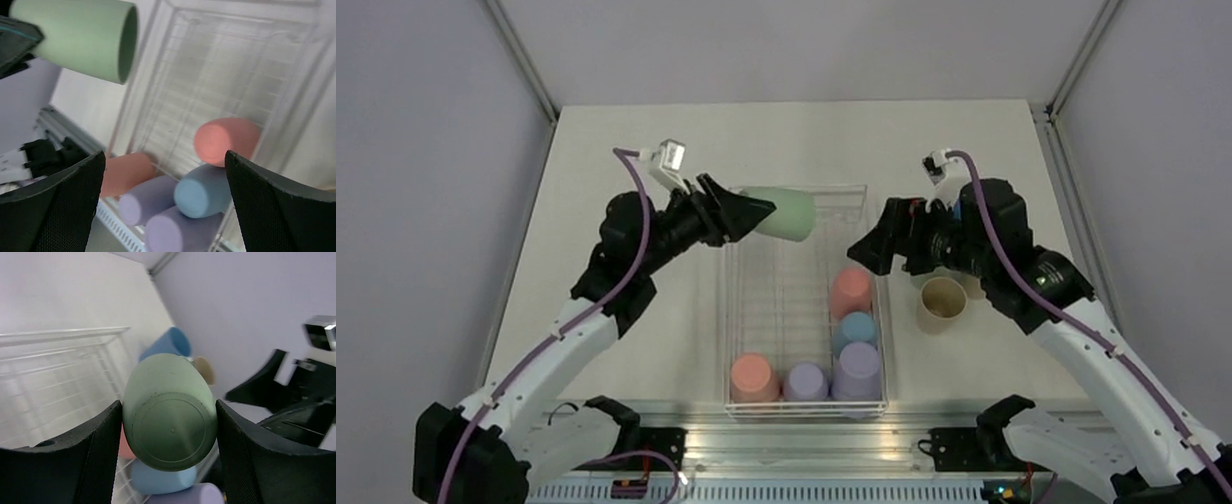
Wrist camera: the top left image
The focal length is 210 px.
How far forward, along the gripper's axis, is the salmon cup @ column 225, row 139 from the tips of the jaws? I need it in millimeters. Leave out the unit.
66
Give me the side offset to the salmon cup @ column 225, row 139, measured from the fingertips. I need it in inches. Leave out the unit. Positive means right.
+2.9
